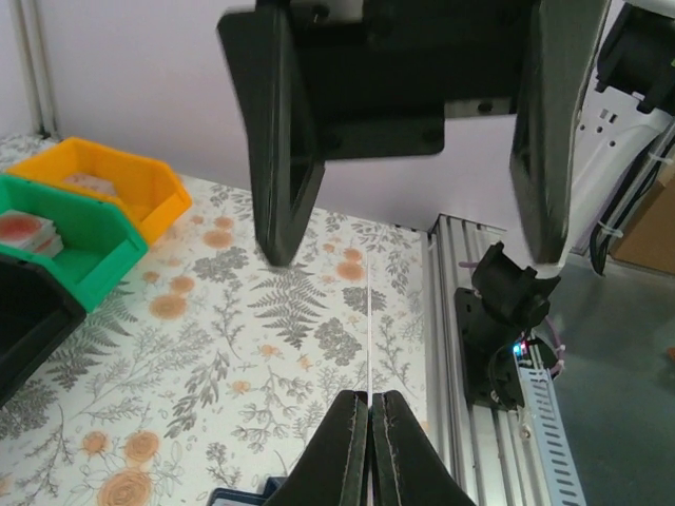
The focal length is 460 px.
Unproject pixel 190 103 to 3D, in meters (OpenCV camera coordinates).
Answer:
(-0.248, -0.253, 0.784)

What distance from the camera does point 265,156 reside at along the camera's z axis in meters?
0.126

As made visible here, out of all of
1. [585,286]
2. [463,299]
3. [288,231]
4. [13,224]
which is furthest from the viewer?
[585,286]

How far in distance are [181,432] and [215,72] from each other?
560mm

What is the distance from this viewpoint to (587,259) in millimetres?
822

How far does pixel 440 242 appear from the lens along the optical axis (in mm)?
788

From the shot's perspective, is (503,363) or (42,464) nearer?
(42,464)

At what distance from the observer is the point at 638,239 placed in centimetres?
80.0

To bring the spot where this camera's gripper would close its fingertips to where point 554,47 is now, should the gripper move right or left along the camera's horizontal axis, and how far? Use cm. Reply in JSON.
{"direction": "right", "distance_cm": 5.0}

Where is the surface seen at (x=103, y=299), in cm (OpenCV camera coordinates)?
(-25.4, 5.1, 50.9)

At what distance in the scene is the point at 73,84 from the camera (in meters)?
0.790

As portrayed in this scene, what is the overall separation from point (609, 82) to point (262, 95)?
39.9cm

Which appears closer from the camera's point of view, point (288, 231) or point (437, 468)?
point (437, 468)

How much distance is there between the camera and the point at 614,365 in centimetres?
61.3

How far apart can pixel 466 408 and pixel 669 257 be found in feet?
1.925

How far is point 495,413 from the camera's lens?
1.688 ft

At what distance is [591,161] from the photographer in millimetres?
416

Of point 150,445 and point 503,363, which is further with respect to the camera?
point 503,363

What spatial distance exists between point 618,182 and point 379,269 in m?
0.451

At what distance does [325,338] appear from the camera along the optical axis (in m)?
0.558

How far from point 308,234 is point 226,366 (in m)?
0.277

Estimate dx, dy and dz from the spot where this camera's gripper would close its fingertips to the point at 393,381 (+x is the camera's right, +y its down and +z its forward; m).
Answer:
(0.059, 0.114, 0.432)

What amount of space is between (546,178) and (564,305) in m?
0.671

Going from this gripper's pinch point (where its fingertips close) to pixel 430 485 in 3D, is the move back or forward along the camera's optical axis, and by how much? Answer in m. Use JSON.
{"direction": "back", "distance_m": 0.038}

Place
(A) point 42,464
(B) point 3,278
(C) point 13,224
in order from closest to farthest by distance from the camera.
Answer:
(A) point 42,464 < (B) point 3,278 < (C) point 13,224

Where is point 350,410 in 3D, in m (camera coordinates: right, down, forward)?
(0.002, 0.028, 0.081)

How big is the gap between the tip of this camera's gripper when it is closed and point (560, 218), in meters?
0.064
